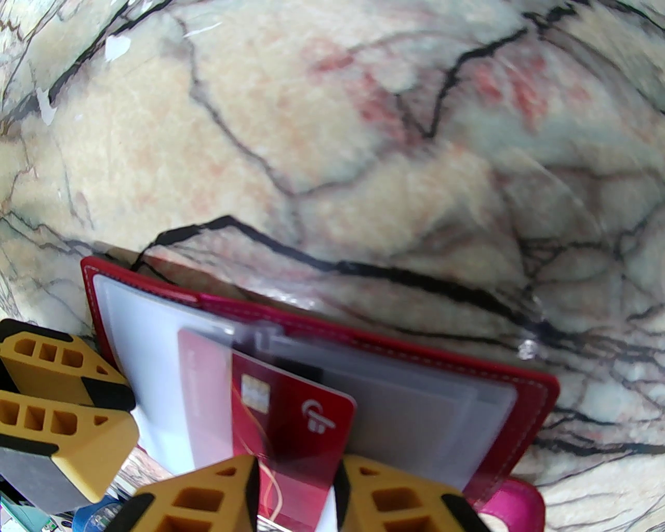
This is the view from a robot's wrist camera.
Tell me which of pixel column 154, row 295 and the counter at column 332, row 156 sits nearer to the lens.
the counter at column 332, row 156
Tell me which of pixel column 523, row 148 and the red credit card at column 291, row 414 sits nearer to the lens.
pixel column 523, row 148
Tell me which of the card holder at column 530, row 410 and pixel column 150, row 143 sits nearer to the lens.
the card holder at column 530, row 410
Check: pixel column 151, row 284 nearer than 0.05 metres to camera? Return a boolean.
false
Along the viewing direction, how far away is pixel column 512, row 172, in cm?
6.0 centimetres
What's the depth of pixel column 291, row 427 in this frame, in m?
0.086 metres
